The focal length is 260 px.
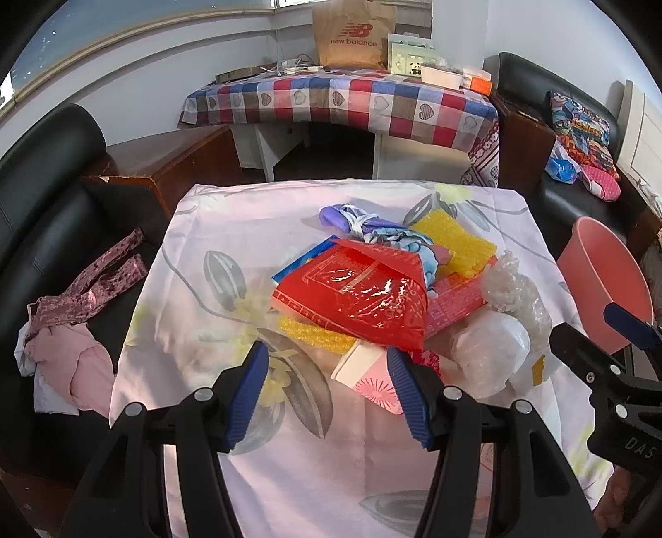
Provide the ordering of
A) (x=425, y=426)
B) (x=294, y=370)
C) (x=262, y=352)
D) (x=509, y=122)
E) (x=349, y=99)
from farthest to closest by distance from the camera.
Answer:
(x=349, y=99), (x=509, y=122), (x=294, y=370), (x=262, y=352), (x=425, y=426)

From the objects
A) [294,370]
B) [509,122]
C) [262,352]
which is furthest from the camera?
[509,122]

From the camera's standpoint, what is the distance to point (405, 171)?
0.92 m

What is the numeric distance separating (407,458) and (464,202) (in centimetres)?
29.3

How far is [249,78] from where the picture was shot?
83.5 cm

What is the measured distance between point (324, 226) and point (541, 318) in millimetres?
242

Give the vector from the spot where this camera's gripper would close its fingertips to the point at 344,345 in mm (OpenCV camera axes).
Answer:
(11, 11, 47)

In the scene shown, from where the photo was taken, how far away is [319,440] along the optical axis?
0.16 metres

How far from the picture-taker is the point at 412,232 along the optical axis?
205mm

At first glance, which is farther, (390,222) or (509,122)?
(509,122)

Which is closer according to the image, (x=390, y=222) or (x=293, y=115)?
(x=390, y=222)

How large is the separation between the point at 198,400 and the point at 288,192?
0.937 ft

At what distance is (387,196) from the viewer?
0.30 m

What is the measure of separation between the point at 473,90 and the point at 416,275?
111.6 centimetres

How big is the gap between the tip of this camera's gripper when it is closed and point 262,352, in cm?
3.7

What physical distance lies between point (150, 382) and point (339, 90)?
92.4cm

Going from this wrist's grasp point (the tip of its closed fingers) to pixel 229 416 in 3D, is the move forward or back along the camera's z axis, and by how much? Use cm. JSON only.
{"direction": "back", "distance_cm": 6.4}

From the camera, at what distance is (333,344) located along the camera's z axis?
0.586 ft

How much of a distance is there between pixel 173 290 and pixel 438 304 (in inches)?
10.40

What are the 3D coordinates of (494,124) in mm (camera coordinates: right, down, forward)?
(518, -491, 562)

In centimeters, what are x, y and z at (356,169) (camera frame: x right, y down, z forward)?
(14.3, -58.2, 123.4)

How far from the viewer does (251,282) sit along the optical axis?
0.25 m

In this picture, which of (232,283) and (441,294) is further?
(232,283)

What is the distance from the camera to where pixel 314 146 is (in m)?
1.42

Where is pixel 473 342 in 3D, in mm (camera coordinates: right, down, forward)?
(101, 43, 154)

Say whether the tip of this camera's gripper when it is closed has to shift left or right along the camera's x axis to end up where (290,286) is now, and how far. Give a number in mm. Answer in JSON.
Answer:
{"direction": "left", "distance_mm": 23}

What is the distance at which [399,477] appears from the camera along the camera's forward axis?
13.9 cm
